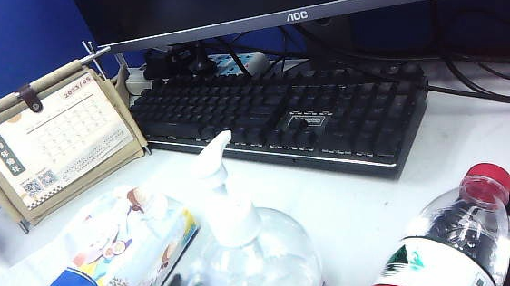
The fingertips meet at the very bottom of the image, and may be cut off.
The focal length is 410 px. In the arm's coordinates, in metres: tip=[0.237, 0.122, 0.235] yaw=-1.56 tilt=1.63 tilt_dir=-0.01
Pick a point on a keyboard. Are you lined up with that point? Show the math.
Keyboard: at (291, 120)
Going straight down, the gripper lands: below the image
Error right in the image: about 0.028 m
Error up in the image: about 0.357 m
Image right, in the arm's axes = (cos(yaw), sin(yaw)) = (cos(-1.56), sin(-1.56)) = (0.011, -1.000)
Image up, in the arm's axes = (-sin(yaw), cos(yaw)) = (1.000, 0.011)
Move = error right * image right + error up * image up = 0.028 * (0.011, -1.000) + 0.357 * (1.000, 0.011) = (0.357, -0.024) m
Target = tip + move = (0.237, 0.122) + (0.357, -0.024) = (0.594, 0.098) m
Distance to move = sqrt(0.357^2 + (-0.024)^2) = 0.358 m
Lined up (within 0.02 m)? 0.358 >= 0.02, so no
